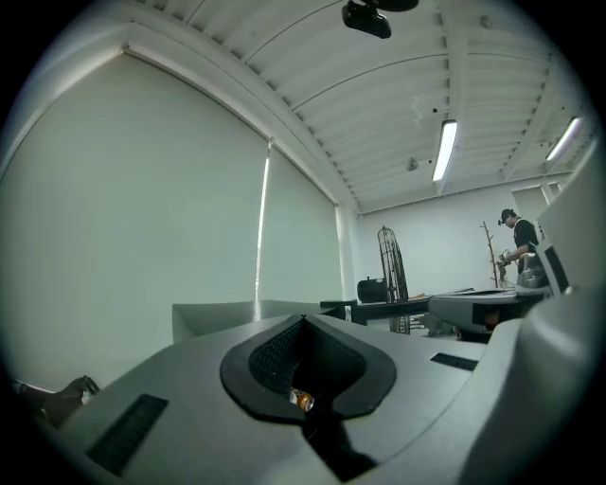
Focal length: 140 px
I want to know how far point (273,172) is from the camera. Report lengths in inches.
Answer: 55.3
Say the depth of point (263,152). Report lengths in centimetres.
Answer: 132.4
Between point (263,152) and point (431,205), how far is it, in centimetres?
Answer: 364.6
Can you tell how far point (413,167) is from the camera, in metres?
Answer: 1.628
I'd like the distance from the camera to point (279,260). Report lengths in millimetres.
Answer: 1291
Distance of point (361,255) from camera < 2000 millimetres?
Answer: no
